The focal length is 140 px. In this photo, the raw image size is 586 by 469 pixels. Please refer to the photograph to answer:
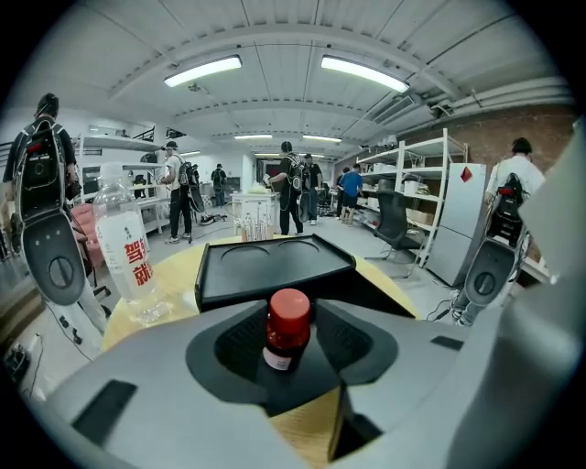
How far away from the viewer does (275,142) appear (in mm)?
4390

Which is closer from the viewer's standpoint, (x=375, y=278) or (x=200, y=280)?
(x=200, y=280)

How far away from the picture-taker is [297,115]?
9.800ft

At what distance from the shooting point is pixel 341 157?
4.59 metres

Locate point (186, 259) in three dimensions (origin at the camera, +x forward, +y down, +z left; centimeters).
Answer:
(30.8, 6.7, 27.9)

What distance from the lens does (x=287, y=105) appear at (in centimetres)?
240.2

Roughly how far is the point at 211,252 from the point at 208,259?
0.02m

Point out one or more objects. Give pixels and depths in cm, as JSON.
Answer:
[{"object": "small bottle", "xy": [286, 329], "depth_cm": 8.6}]

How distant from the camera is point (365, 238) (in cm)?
271.9

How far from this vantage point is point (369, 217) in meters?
3.32

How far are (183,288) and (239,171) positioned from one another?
5273 millimetres

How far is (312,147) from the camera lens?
4448 mm

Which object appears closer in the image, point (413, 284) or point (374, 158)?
point (413, 284)

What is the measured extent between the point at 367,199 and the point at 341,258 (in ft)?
13.12

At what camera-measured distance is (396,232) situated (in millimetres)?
1323

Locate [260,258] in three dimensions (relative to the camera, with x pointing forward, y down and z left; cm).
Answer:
(22.5, 4.1, 5.3)

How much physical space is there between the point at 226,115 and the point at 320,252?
4.45m

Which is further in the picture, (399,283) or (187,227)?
(187,227)
